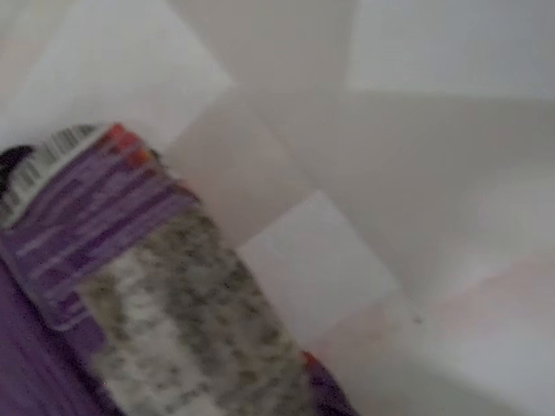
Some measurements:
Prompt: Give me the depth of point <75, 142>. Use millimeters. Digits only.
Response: 93

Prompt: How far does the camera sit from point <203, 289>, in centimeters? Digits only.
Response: 9

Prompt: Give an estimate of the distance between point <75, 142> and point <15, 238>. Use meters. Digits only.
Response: 0.02

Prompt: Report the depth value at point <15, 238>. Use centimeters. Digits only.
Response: 9

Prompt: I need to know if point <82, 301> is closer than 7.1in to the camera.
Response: Yep.

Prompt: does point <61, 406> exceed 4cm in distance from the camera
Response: Yep.

